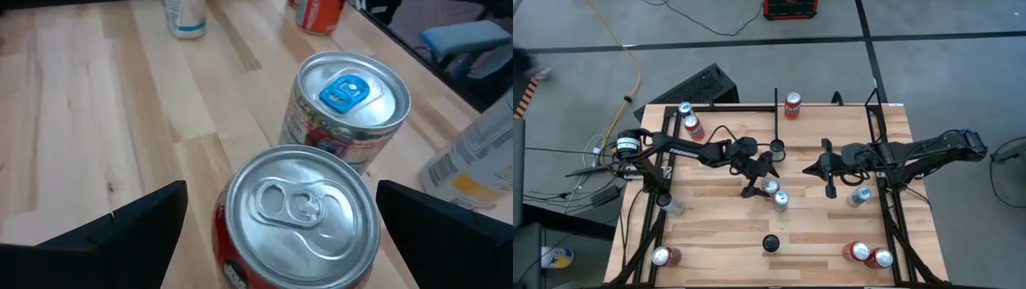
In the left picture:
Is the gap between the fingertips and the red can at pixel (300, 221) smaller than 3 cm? Yes.
